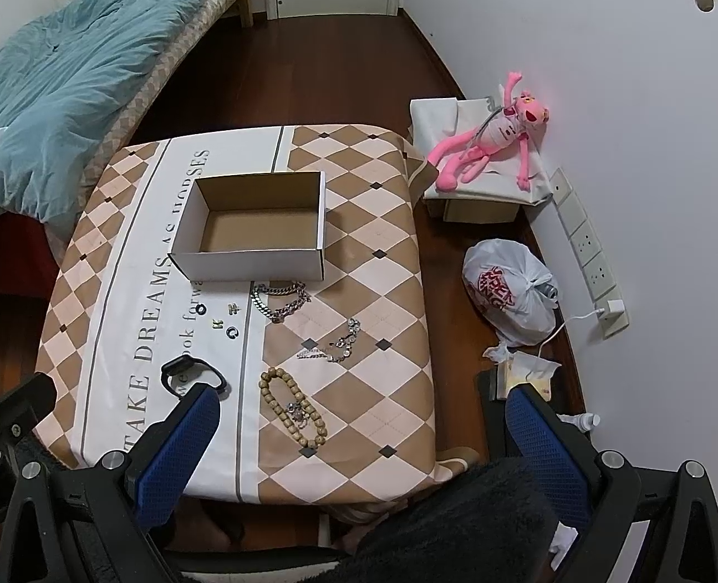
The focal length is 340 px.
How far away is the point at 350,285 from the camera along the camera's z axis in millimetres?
420

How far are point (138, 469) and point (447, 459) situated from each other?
40.3cm

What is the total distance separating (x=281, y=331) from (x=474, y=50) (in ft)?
4.315

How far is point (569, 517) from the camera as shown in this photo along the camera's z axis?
6.1 centimetres

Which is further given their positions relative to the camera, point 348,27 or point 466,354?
point 348,27

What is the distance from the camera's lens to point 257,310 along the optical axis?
40.0cm

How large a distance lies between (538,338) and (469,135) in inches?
24.06

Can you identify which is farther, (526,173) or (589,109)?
(526,173)

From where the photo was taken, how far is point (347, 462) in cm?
32.8

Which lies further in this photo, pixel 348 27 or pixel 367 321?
pixel 348 27

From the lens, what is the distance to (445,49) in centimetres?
133.3

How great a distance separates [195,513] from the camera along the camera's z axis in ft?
1.834

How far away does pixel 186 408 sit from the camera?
0.303 ft

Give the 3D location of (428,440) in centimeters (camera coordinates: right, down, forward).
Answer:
(7.5, 16.2, 34.2)

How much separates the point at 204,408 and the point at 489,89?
1321 mm

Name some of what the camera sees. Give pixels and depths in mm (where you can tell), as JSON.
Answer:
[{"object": "plastic bag", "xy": [510, 293], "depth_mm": 722}, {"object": "wooden bead bracelet", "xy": [290, 408]}, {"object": "thin silver bracelet", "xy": [341, 344]}, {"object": "silver chain", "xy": [278, 300]}, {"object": "empty open cardboard box", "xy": [255, 228], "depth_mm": 450}, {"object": "pink plush toy", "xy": [494, 138], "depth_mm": 843}]

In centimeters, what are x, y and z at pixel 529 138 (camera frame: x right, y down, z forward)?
(47.7, -43.0, 80.6)

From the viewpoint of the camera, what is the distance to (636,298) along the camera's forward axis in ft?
1.757
